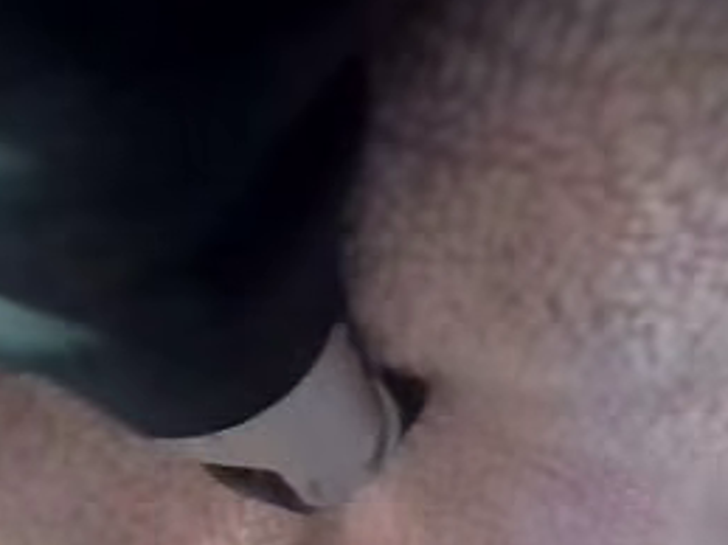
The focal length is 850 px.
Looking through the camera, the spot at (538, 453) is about 4.1 in away.
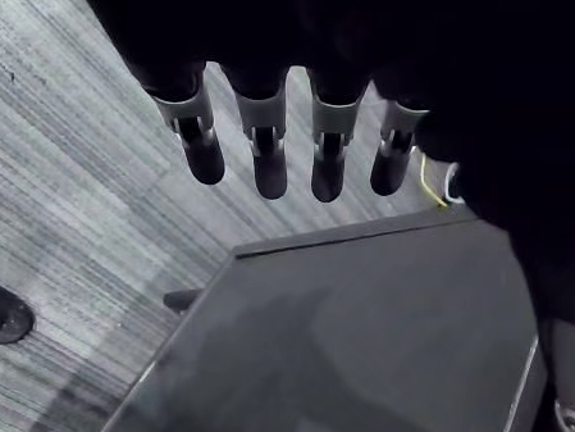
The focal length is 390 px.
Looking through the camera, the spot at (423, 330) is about 6.3 in away.
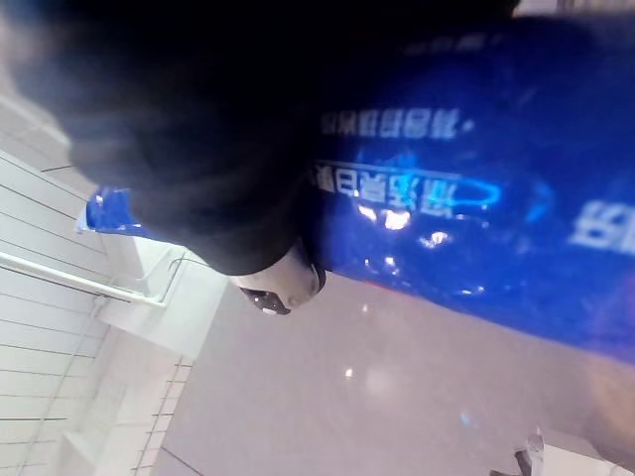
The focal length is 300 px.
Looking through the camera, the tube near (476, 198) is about 2.6 in away.
